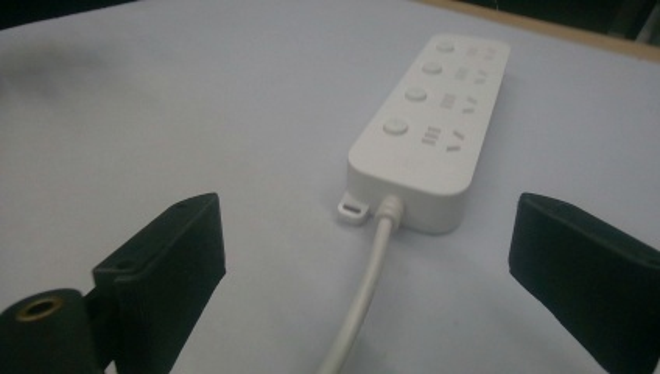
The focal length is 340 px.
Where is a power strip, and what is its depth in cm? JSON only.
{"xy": [413, 156], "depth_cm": 18.4}
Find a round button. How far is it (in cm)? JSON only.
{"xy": [394, 127], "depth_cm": 20.1}
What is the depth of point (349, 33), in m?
0.398
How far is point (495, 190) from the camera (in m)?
0.207
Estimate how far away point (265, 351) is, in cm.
14.4
